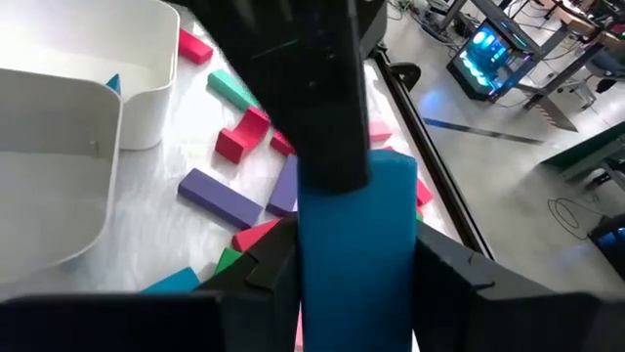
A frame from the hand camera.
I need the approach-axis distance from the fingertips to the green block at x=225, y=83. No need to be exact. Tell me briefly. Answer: That'd be 31 centimeters.
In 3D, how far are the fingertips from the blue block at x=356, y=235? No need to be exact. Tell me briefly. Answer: It measures 3 centimeters.
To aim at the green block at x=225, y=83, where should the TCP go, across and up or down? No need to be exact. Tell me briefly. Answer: I'd say 12 centimeters to the left and 3 centimeters up.
